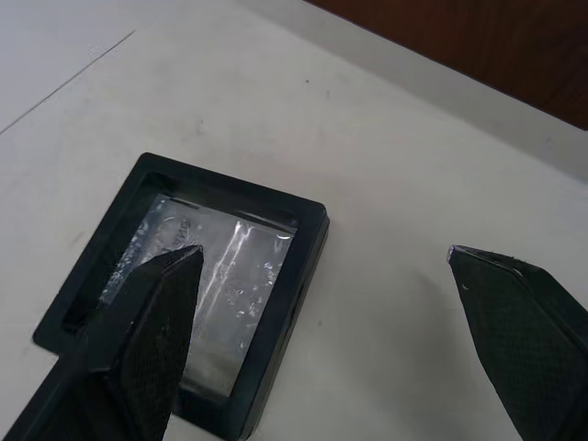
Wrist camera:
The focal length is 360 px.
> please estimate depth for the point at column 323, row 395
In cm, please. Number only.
10.5
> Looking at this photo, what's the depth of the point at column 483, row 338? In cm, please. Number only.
8.2
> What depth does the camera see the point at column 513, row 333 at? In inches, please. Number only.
2.8
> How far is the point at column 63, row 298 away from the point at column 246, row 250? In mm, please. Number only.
59
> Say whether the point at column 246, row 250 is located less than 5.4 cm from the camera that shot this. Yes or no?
No
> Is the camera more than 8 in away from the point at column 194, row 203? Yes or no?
No
